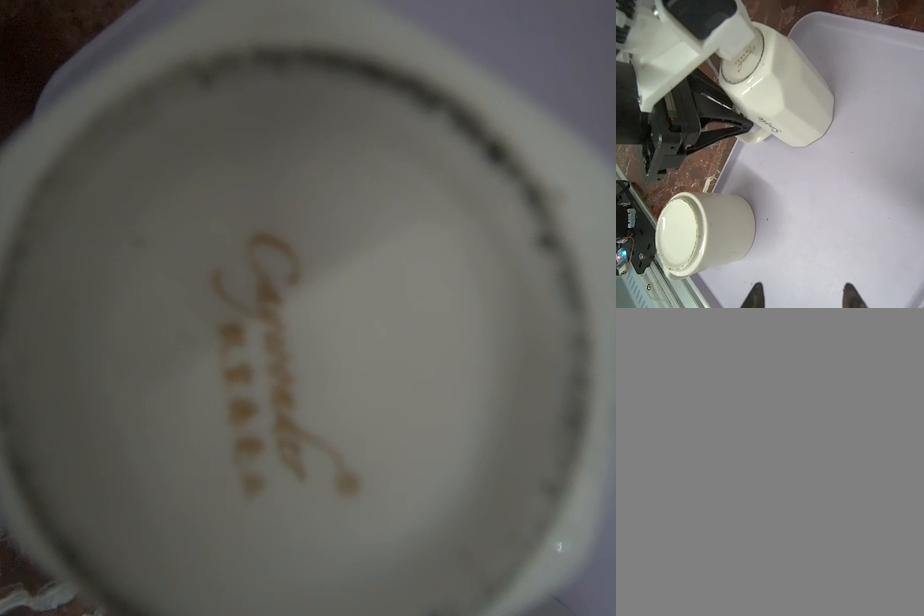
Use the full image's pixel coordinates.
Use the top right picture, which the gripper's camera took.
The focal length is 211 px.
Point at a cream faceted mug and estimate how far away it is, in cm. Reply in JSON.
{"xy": [777, 90], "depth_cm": 17.8}
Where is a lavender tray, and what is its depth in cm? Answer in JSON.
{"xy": [898, 144], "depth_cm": 21.3}
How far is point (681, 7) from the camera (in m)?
0.111
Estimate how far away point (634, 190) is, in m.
0.429
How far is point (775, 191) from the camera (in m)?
0.271
